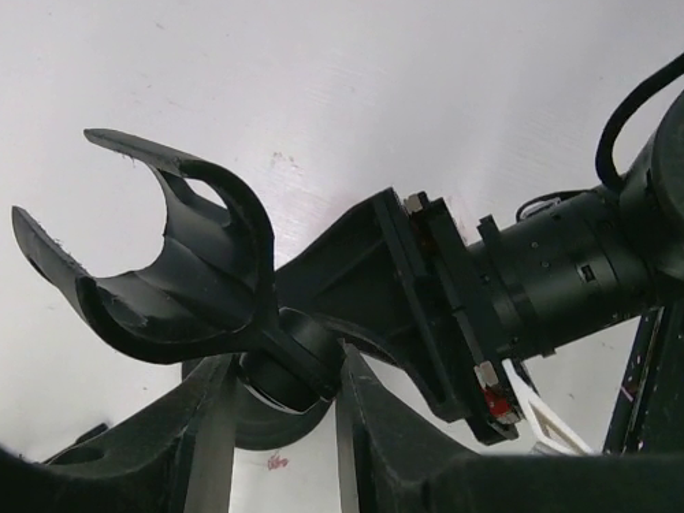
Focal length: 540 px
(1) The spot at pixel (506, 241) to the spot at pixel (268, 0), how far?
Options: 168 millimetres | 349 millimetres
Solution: 349 millimetres
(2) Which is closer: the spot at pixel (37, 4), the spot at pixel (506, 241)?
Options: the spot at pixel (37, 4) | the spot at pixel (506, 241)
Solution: the spot at pixel (506, 241)
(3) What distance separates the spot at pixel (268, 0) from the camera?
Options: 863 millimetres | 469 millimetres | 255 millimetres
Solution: 469 millimetres
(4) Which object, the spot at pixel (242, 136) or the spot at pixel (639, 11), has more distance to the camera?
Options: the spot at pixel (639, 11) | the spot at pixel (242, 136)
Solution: the spot at pixel (639, 11)
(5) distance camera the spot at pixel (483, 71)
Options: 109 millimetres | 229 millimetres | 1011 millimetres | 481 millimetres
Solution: 481 millimetres
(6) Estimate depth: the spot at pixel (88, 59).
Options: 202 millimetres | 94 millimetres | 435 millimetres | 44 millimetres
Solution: 435 millimetres
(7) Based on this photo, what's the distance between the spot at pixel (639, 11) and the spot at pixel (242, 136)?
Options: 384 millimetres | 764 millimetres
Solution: 384 millimetres
